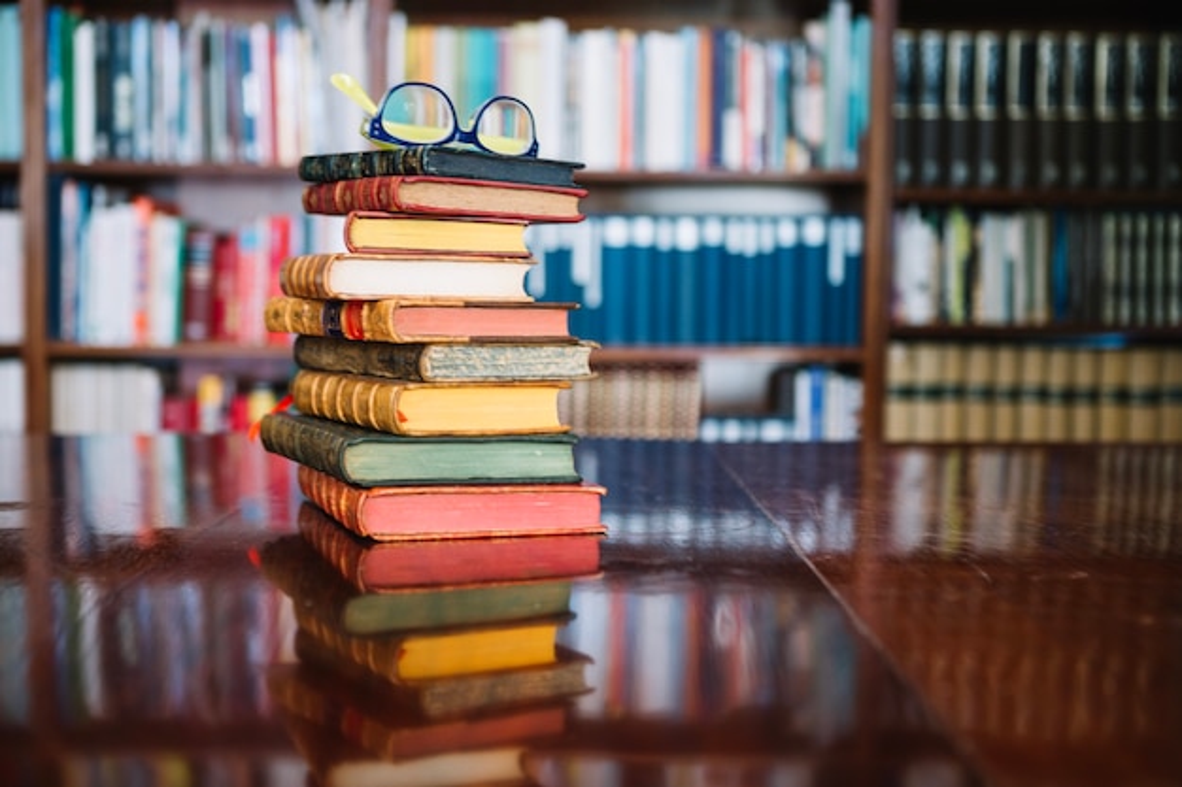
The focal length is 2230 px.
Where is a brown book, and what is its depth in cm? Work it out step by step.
Position in the image: (420, 319)
Endpoints: (265, 316), (567, 323)
Size in the image = √((567 − 265)² + (323 − 316)²) = 302 px
True size ≈ 18.0 cm
Depth = focal length × true size ÷ size in the image = 2230 × 18.0 ÷ 302 = 132.9 cm
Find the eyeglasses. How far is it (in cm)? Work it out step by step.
Position in the image: (442, 119)
Endpoints: (333, 83), (537, 136)
Size in the image = √((537 − 333)² + (136 − 83)²) = 211 px
True size ≈ 13.2 cm
Depth = focal length × true size ÷ size in the image = 2230 × 13.2 ÷ 211 = 139.5 cm
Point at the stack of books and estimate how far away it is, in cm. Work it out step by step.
Position in the image: (431, 350)
Endpoints: (412, 150), (450, 538)
Size in the image = √((450 − 412)² + (538 − 150)²) = 390 px
True size ≈ 23.2 cm
Depth = focal length × true size ÷ size in the image = 2230 × 23.2 ÷ 390 = 132.7 cm
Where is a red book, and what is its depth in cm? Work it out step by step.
Position in the image: (455, 506)
Endpoints: (304, 495), (599, 510)
Size in the image = √((599 − 304)² + (510 − 495)²) = 295 px
True size ≈ 17.4 cm
Depth = focal length × true size ÷ size in the image = 2230 × 17.4 ÷ 295 = 131.5 cm
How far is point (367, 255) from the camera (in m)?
1.317
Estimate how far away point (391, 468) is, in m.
1.291
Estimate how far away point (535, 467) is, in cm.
132.0
